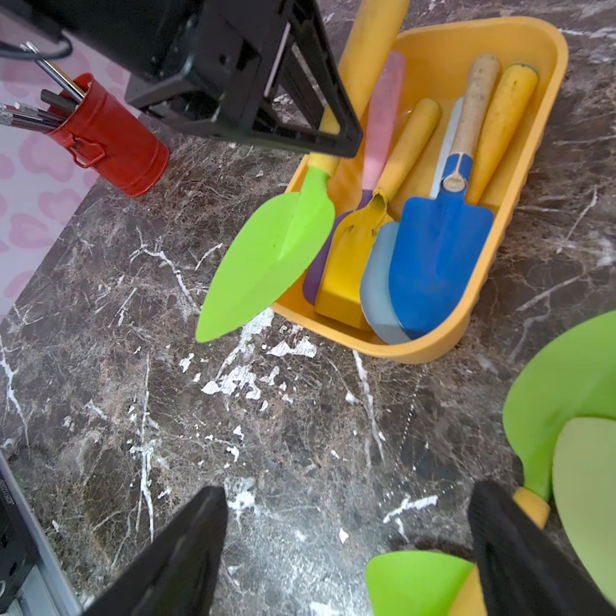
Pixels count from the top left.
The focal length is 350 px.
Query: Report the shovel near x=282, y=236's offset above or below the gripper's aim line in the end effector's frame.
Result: 3.1 cm up
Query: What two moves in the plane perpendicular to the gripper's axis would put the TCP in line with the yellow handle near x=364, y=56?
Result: 1.0 cm right, then 11.7 cm up
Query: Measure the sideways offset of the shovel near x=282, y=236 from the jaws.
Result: 3.8 cm left
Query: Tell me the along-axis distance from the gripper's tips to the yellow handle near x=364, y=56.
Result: 15.5 cm
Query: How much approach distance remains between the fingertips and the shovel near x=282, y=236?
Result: 14.3 cm
